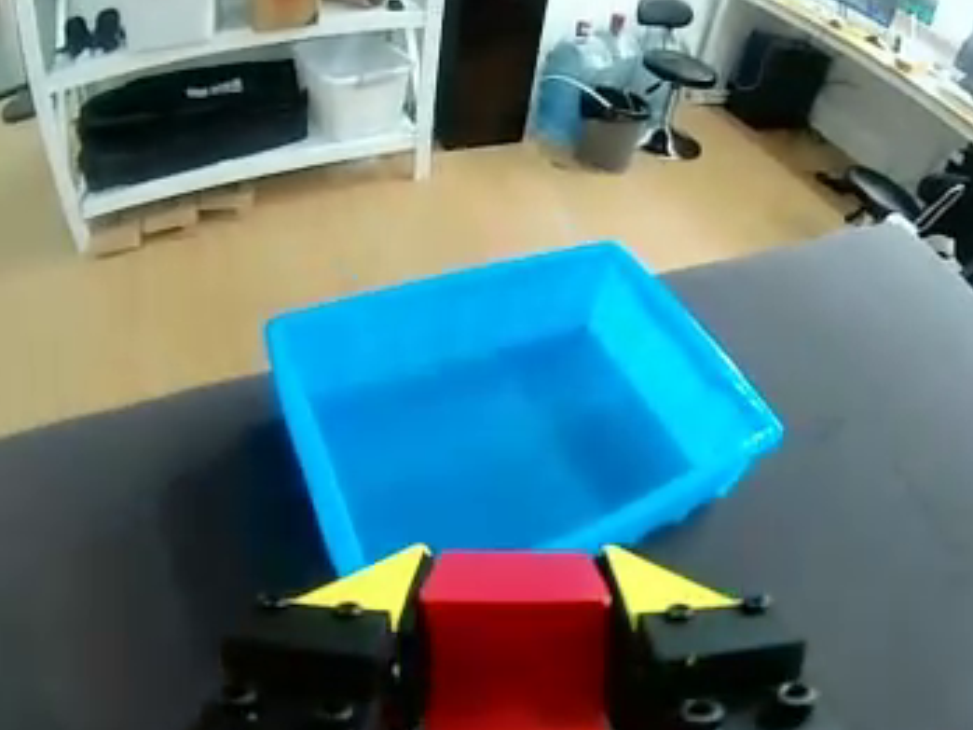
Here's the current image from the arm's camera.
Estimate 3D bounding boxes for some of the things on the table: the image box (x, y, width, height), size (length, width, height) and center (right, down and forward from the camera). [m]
1. blue plastic bin: [266, 243, 517, 330], [0.229, 0.174, 0.073], [0.018, 0.033, 0.310] m

